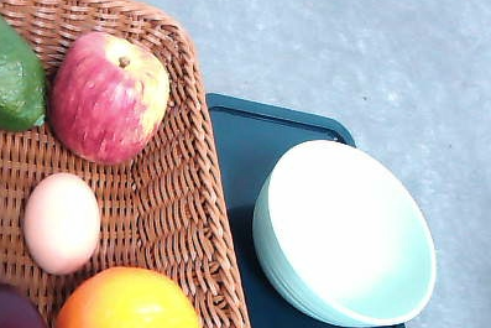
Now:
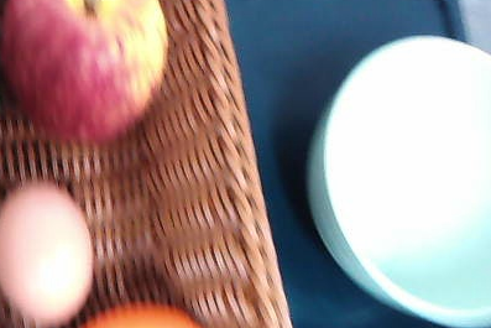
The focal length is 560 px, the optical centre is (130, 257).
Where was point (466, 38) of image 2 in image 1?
hidden
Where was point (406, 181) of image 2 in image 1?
[320, 248]
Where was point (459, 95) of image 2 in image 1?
[355, 189]
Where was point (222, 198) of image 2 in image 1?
[196, 207]
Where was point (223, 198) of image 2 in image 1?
[197, 207]
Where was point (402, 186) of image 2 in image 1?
[317, 251]
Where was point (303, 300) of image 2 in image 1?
hidden
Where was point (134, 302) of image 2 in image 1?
hidden
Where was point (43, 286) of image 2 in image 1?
[64, 239]
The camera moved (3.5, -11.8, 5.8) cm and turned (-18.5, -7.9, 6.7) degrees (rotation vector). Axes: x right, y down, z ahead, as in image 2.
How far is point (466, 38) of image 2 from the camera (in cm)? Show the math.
In image 1: hidden, so can't triangulate
Depth ≈ 35.6 cm
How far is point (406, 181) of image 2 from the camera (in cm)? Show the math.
In image 1: (320, 248)
Lens distortion: small
With the camera's turn undone = (320, 248) rotated by (18.5, 7.9, -6.7) degrees = (414, 22)
Parallax in y = 22 − 181 = -159 px
Pixels from centre = 22 − 257 = -235 px
Depth = (focal length × move down − pixels from centre × move ahead) / parallax = (560 × (-11.8) − (-235) × 5.8) / (-159) = (-6608 − (-1363)) / (-159) = -5245 / (-159) = 33.0 cm
